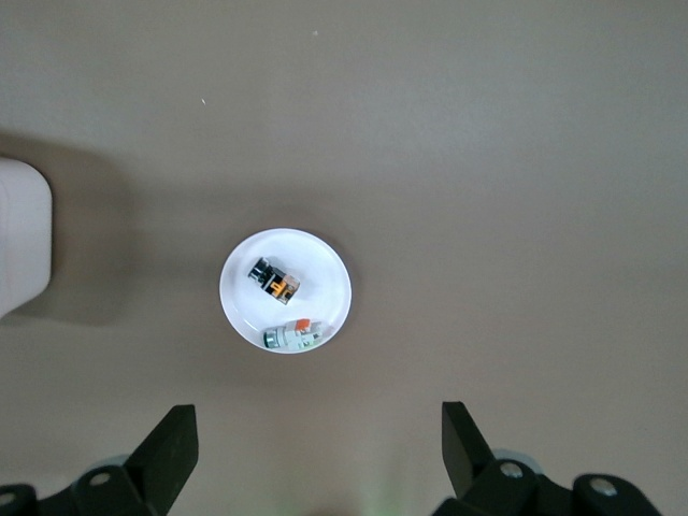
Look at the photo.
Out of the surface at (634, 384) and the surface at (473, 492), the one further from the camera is the surface at (634, 384).
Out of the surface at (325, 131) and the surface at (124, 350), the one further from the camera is the surface at (124, 350).
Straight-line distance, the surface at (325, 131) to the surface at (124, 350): 0.44 m.
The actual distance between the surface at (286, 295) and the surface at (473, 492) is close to 0.48 m.
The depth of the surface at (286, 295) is 0.56 m.
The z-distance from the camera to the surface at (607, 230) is 0.57 m.
